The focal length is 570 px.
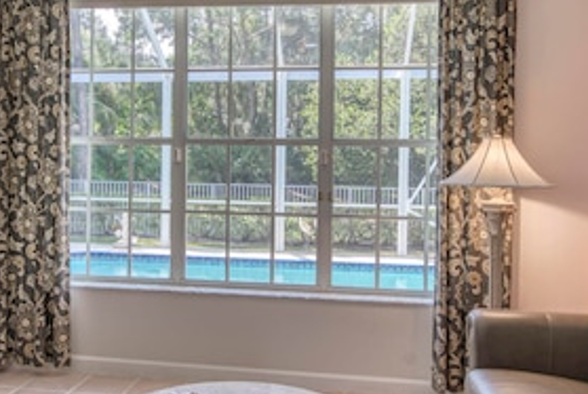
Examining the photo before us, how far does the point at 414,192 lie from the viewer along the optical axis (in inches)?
128

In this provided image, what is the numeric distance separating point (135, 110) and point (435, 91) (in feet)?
5.64

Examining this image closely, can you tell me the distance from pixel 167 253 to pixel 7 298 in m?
0.97

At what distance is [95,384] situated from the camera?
3159 millimetres

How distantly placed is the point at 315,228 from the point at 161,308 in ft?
3.26

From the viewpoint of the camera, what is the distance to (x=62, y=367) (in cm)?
329

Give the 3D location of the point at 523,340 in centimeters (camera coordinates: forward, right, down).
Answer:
(244, 90, 57)

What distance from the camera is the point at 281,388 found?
2049mm

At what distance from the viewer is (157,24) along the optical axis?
327 centimetres

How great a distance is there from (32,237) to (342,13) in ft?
7.15

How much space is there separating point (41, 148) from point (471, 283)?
2.46 meters

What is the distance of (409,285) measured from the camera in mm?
3276

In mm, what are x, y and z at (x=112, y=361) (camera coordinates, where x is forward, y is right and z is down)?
(3305, -1073, 952)

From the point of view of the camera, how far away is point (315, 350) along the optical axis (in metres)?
3.23

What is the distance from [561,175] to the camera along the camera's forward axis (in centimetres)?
312

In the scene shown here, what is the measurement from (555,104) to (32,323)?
311 cm

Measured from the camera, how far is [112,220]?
3.38 metres

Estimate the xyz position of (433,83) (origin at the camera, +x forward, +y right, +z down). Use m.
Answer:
(3.20, 0.74, -0.63)
